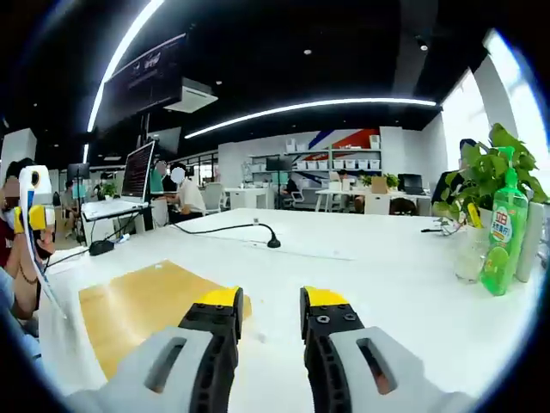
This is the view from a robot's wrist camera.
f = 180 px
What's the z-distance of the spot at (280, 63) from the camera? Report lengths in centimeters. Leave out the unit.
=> 225.6
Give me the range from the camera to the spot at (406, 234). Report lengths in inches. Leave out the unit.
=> 20.0
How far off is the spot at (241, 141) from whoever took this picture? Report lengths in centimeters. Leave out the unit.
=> 576.5
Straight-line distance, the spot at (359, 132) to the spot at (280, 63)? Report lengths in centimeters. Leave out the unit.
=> 314.4
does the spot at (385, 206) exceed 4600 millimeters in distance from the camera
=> no
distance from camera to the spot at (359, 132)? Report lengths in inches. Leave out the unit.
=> 172.1
